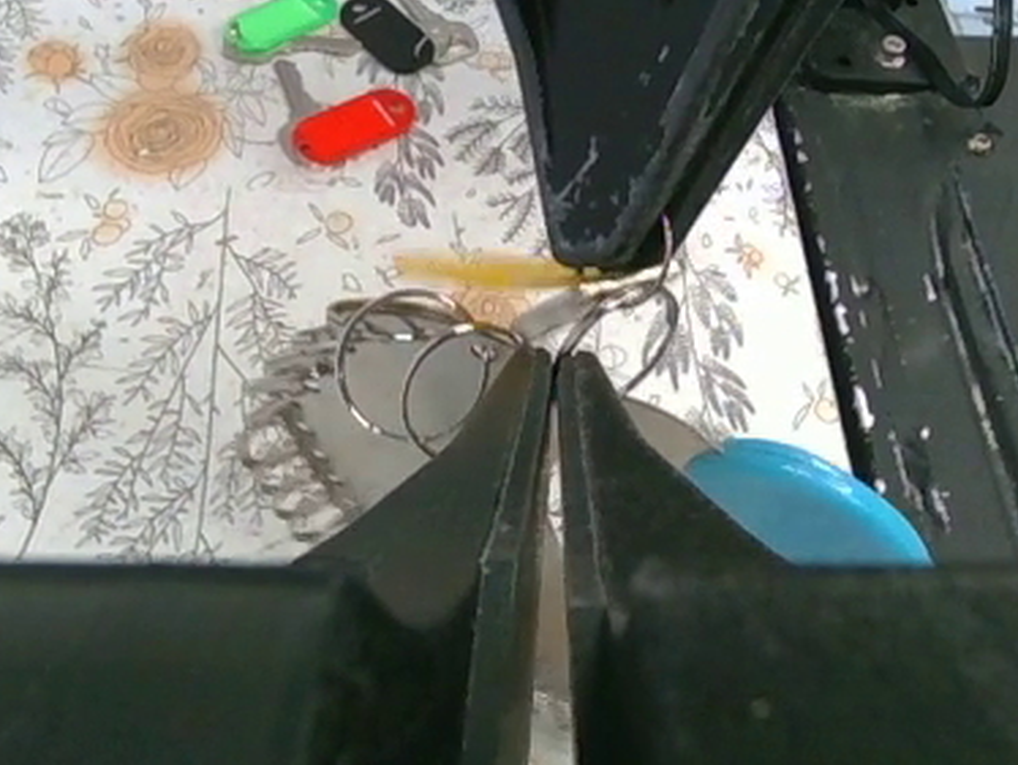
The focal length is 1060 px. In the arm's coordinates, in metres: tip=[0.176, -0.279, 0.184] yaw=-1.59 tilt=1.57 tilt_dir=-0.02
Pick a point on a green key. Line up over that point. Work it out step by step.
Green key: pixel (262, 28)
Going straight down, the gripper lands at: (486, 713)
Error right in the picture ≈ -0.100 m
Error up in the picture ≈ 0.245 m
Picture right, in the arm's axes = (cos(yaw), sin(yaw)) = (cos(-1.59), sin(-1.59)) = (-0.019, -1.000)
Picture up, in the arm's axes = (-sin(yaw), cos(yaw)) = (1.000, -0.019)
Move = error right × picture right + error up × picture up = -0.100 × (-0.019, -1.000) + 0.245 × (1.000, -0.019) = (0.247, 0.095) m
Goal = tip + move = (0.176, -0.279) + (0.247, 0.095) = (0.423, -0.184) m
Distance to move = √(0.247² + 0.095²) = 0.265 m
Already lined up (within 0.02 m)? 0.265 ≥ 0.02, so no
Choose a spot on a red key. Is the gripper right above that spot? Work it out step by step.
Red key: pixel (371, 118)
Going straight down, the gripper lands at: (486, 713)
Error right in the picture ≈ -0.053 m
Error up in the picture ≈ 0.204 m
Picture right, in the arm's axes = (cos(yaw), sin(yaw)) = (cos(-1.59), sin(-1.59)) = (-0.019, -1.000)
Picture up, in the arm's axes = (-sin(yaw), cos(yaw)) = (1.000, -0.019)
Move = error right × picture right + error up × picture up = -0.053 × (-0.019, -1.000) + 0.204 × (1.000, -0.019) = (0.205, 0.049) m
Goal = tip + move = (0.176, -0.279) + (0.205, 0.049) = (0.381, -0.230) m
Distance to move = √(0.205² + 0.049²) = 0.211 m
Lined up (within 0.02 m)? 0.211 ≥ 0.02, so no
